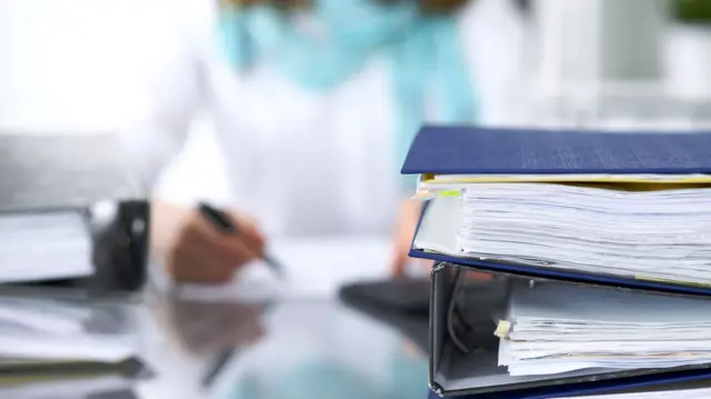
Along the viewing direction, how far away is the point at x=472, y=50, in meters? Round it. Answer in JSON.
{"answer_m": 1.63}

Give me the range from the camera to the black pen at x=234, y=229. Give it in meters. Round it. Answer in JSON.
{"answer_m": 1.41}

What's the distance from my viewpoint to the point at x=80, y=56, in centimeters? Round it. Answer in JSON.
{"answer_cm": 159}

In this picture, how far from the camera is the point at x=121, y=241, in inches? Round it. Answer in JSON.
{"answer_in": 46}

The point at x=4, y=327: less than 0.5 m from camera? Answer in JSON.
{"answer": false}

